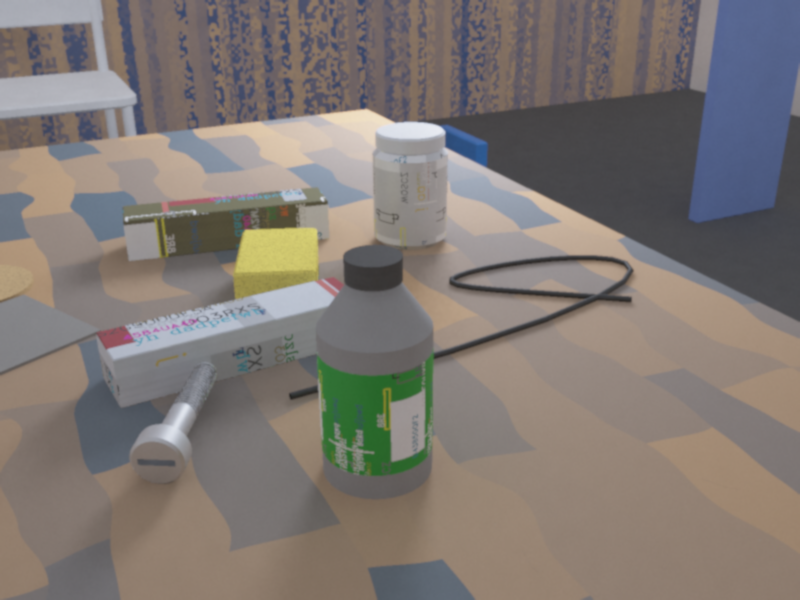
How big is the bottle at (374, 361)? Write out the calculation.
True span ≈ 13.4 cm
Edge pixels: (374, 245), (374, 498)
Span in the image = 498 - 245 = 253 px
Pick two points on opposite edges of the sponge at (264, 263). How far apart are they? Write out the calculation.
True span ≈ 6.2 cm
Edge pixels: (235, 265), (317, 260)
Span in the image = √((317 - 235)² + (265 - 260)²) = 82 px
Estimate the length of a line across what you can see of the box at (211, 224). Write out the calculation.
True span ≈ 17.8 cm
Edge pixels: (125, 233), (327, 214)
Span in the image = √((327 - 125)² + (233 - 214)²) = 203 px
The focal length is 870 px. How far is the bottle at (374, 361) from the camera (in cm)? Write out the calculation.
Depth = focal length · true span / span in the image = 870 · 13.4 / 253 = 46.1 cm
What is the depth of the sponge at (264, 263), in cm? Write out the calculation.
Depth = focal length · true span / span in the image = 870 · 6.2 / 82 = 65.8 cm
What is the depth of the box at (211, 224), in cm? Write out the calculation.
Depth = focal length · true span / span in the image = 870 · 17.8 / 203 = 76.3 cm
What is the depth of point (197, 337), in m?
0.56
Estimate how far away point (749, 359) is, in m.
0.60
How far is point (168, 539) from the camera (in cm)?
43.4
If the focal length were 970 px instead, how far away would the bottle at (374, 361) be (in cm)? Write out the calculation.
Depth = focal length · true span / span in the image = 970 · 13.4 / 253 = 51.4 cm
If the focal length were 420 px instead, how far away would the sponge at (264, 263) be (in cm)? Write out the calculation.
Depth = focal length · true span / span in the image = 420 · 6.2 / 82 = 31.8 cm
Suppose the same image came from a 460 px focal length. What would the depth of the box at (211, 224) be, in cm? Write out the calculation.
Depth = focal length · true span / span in the image = 460 · 17.8 / 203 = 40.3 cm
